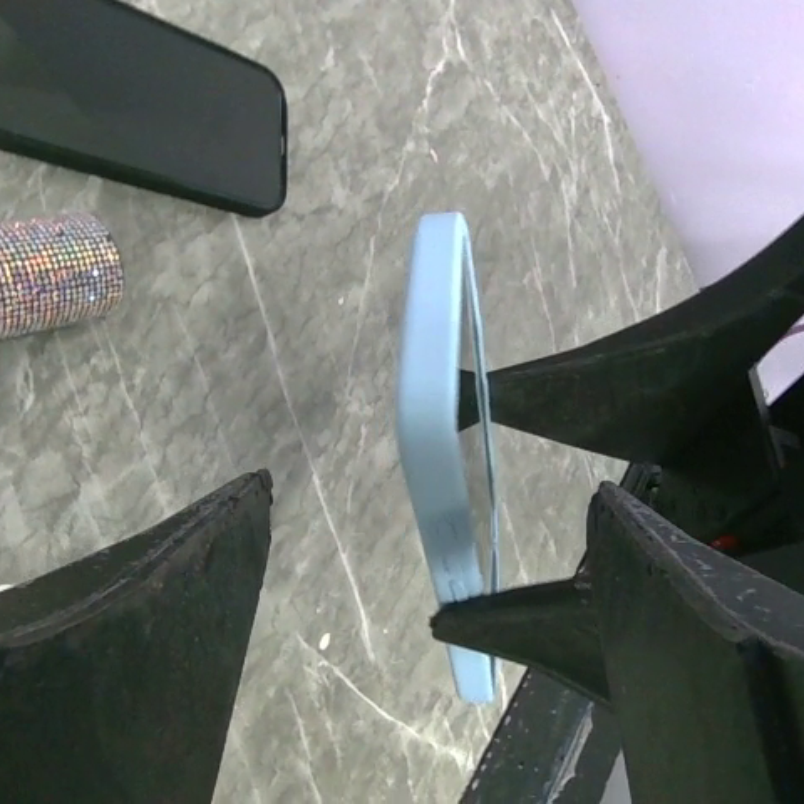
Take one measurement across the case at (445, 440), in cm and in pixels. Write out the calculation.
True size ≈ 9.3 cm
Opposite edges: (425, 217), (460, 600)
Apparent size = √((460 - 425)² + (600 - 217)²) = 385 px
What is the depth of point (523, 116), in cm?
52.3
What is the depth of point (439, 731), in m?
0.39
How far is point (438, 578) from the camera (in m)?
0.17
